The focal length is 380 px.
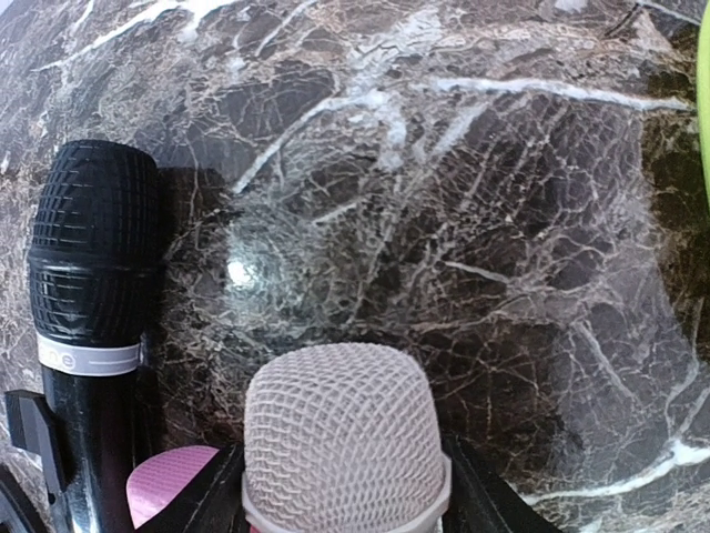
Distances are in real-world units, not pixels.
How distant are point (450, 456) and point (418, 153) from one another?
80 mm

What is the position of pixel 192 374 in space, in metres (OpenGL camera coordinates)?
(-0.054, -0.038, -0.124)

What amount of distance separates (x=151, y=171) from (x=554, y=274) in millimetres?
122

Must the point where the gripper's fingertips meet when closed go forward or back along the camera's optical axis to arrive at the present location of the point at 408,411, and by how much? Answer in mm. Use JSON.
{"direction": "back", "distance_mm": 22}

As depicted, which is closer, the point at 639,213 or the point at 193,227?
the point at 639,213

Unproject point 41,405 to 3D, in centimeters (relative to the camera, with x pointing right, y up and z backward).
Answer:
(-9.8, -4.4, -9.0)

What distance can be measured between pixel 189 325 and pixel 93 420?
0.047 m

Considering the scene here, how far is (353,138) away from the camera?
104 mm

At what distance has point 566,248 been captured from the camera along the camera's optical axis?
8.8 cm

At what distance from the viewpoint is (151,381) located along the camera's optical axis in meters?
0.131

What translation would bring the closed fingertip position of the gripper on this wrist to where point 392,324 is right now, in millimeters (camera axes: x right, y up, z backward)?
(13, 36, -9)

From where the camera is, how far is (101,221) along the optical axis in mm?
92

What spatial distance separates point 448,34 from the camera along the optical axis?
94 mm

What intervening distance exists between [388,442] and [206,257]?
8.3 cm

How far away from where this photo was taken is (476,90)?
0.093 m

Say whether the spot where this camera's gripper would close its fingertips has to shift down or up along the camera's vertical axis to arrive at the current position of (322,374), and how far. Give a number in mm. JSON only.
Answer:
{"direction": "up", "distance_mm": 30}

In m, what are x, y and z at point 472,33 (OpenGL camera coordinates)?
(0.037, 0.068, -0.092)

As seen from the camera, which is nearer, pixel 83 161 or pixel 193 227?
pixel 83 161

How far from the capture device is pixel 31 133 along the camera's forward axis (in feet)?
0.515

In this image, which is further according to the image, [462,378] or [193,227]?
[193,227]

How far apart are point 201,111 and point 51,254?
0.069 meters

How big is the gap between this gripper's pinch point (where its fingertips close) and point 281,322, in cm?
4.5

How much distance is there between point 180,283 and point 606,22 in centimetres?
16.3

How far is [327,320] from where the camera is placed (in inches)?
4.26

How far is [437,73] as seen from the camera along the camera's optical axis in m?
0.096
